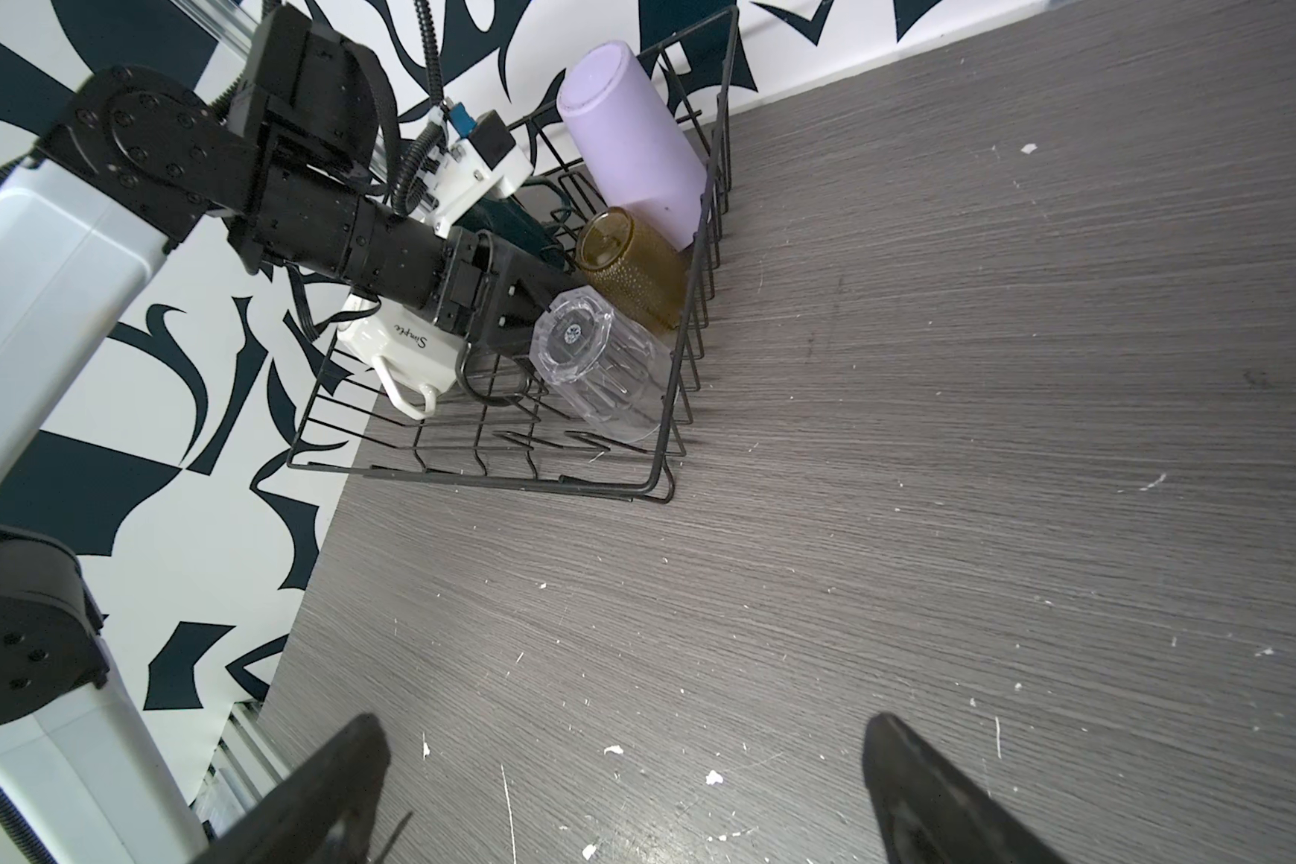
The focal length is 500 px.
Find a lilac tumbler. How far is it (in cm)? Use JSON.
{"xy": [646, 169], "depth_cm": 36.3}
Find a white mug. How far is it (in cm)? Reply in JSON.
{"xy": [392, 340], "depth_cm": 49.5}
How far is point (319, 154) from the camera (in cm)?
29.8
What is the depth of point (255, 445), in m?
0.632
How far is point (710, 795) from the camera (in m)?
0.305
